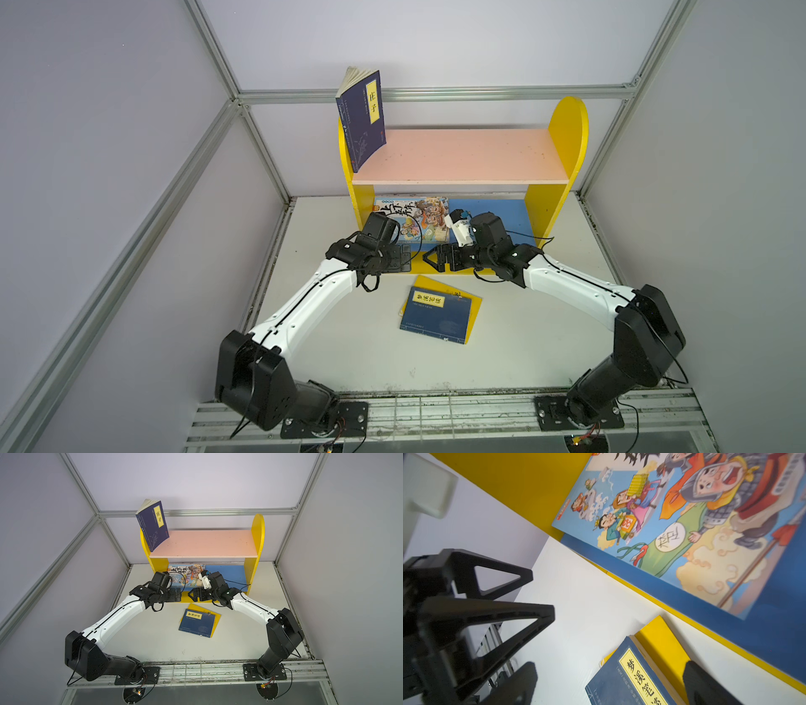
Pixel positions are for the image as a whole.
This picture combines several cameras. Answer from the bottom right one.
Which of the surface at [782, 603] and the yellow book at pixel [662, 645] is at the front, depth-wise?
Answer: surface at [782, 603]
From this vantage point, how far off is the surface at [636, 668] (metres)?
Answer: 0.238
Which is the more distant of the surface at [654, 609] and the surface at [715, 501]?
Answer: surface at [654, 609]
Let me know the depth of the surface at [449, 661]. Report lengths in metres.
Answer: 0.099
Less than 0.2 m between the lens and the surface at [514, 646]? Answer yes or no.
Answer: yes
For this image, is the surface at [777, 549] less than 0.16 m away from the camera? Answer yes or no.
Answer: yes
